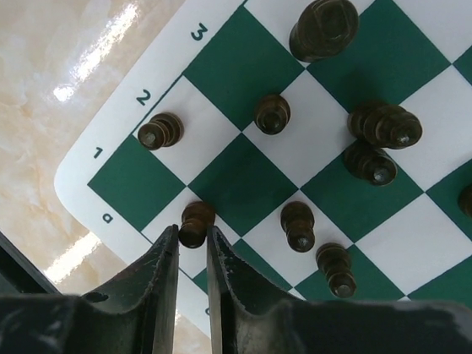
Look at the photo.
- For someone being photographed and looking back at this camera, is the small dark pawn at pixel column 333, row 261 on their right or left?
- left
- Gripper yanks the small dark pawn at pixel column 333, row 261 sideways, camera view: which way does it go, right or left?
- left
